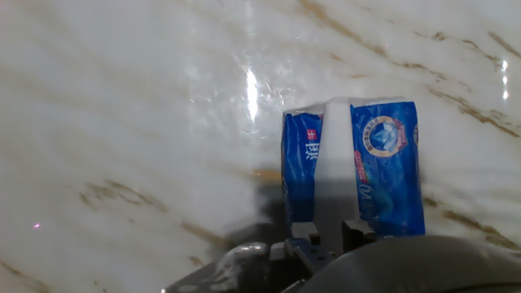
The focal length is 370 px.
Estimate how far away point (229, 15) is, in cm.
30.9
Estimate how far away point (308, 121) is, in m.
0.278
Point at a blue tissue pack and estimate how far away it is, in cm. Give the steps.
Pixel: (384, 117)
Edges: (356, 169), (418, 165)
Size in pixels = sqrt((418 - 356)^2 + (169 - 165)^2) = 62 px
Actual size: about 4.7 cm
Depth = focal length * actual size / size in pixels = 370 * 4.7 / 62 = 28.0 cm
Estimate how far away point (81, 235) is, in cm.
31.2
